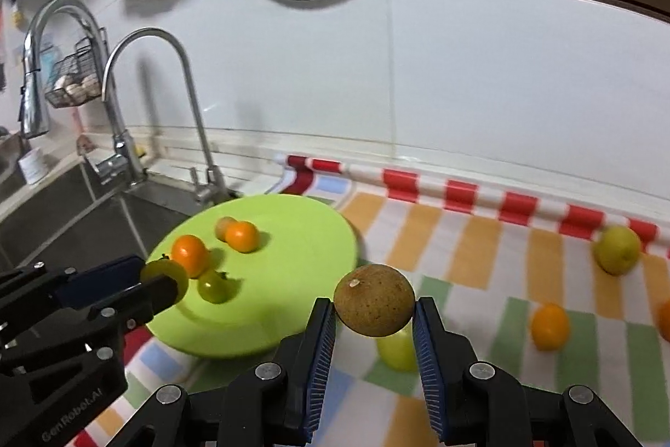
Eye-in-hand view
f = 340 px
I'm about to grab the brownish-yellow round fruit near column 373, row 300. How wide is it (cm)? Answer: 2.7 cm
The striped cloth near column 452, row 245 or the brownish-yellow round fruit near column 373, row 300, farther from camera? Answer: The striped cloth is further away.
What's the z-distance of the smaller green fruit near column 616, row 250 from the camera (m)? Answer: It's 0.259 m away.
